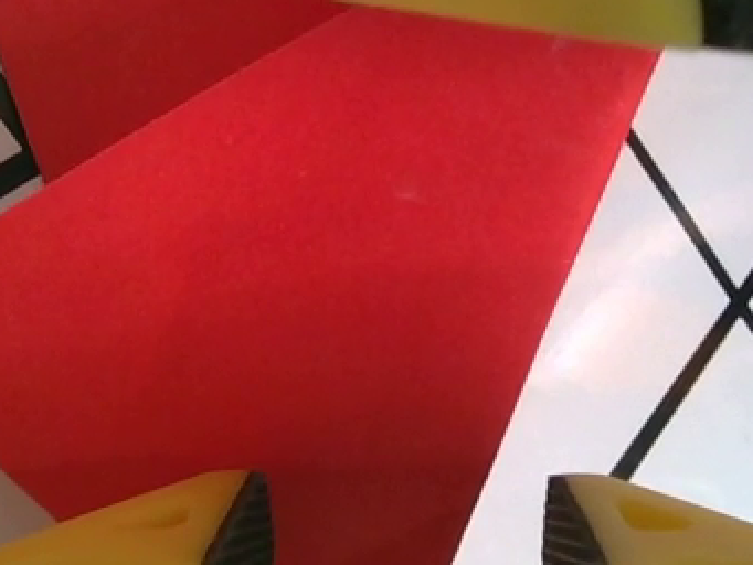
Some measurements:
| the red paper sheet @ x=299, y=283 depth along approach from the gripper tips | 0.7 inches |
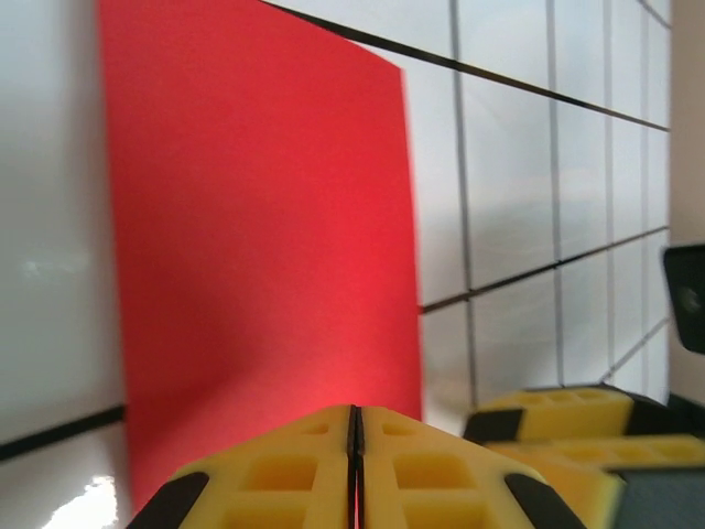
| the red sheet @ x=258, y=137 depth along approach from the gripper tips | 2.2 inches |
